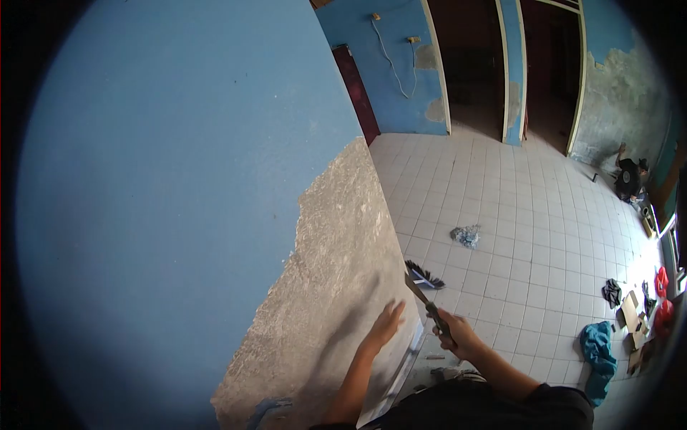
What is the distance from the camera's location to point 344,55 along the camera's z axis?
229.8 centimetres

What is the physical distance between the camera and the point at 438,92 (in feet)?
8.327

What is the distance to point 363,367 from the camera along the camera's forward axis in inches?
13.14

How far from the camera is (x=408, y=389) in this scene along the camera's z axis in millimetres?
1013

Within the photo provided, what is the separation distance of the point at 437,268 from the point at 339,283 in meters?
1.675

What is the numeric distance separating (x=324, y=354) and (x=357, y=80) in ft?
10.263

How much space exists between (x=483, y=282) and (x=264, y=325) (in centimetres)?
185.3

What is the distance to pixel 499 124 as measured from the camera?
8.022ft

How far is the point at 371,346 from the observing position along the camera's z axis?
13.55 inches

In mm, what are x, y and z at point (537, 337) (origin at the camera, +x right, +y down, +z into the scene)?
(1442, 945, 1094)

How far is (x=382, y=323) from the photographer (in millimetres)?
380

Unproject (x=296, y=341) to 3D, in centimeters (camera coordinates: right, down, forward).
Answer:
(-9.1, 19.2, 29.9)

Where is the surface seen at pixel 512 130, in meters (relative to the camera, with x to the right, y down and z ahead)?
(2.201, -1.227, 2.332)

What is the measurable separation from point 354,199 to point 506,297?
177.4cm

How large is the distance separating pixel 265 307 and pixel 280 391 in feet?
0.628

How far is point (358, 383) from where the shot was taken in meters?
0.329

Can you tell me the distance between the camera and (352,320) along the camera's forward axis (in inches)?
17.67
